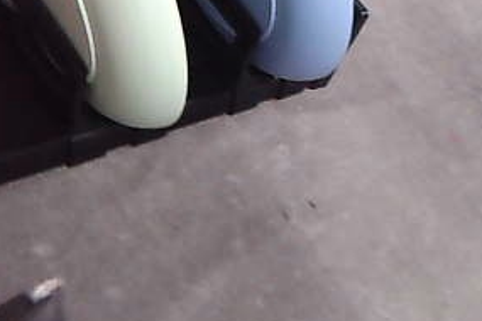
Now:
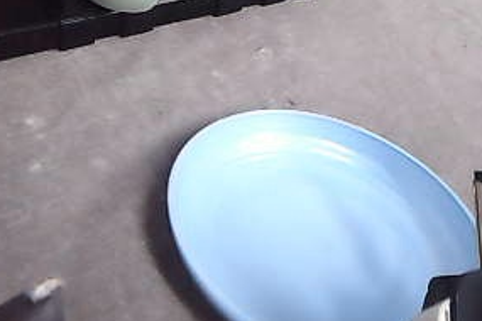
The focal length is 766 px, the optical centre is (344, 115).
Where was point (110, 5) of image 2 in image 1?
[130, 122]
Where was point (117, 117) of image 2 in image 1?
[131, 237]
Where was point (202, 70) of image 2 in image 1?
[217, 175]
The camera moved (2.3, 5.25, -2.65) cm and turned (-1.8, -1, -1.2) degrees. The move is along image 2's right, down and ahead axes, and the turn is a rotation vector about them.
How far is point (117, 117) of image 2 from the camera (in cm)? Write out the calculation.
Same point in image 1: (131, 237)
Lens distortion: small
Without the rotation = (131, 237) rotated by (1.8, 1, 1.2) degrees = (144, 208)
Parallax in y = 208 - 117 = 91 px
Pixels from centre = 208 - 115 = 93 px
Depth = (focal length · move down - pixels from centre · move ahead) / parallax = (766 · 5.25 - 93 · (-2.65)) / 91 = (4021.5 - (-246.45)) / 91 = 4267.95 / 91 = 46.9 cm
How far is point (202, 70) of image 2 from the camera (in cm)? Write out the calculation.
Same point in image 1: (217, 175)
Lens distortion: small
Without the rotation = (217, 175) rotated by (1.8, 1, 1.2) degrees = (230, 148)
Parallax in y = 148 - 70 = 78 px
Pixels from centre = 148 - 115 = 33 px
Depth = (focal length · move down - pixels from centre · move ahead) / parallax = (766 · 5.25 - 33 · (-2.65)) / 78 = (4021.5 - (-87.45)) / 78 = 4108.95 / 78 = 52.7 cm
